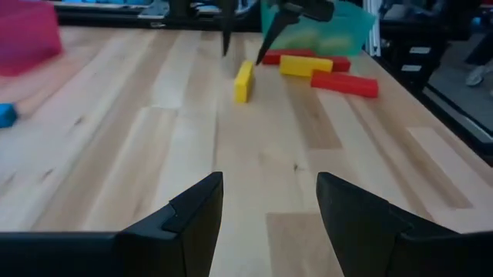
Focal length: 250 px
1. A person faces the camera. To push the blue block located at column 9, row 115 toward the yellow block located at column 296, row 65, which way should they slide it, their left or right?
left
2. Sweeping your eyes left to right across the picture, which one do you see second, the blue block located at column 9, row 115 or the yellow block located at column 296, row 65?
the yellow block
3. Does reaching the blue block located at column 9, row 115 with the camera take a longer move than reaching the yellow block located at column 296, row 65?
no
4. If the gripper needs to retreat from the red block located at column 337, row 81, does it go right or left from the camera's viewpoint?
left
